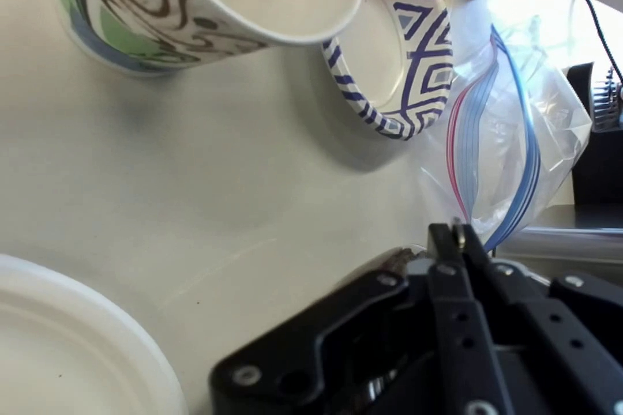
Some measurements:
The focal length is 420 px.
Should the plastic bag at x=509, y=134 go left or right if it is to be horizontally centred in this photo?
left
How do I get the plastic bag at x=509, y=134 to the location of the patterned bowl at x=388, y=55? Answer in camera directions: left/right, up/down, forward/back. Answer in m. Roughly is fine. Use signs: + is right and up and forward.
(-0.10, +0.07, +0.00)
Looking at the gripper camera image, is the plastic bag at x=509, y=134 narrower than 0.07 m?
nope
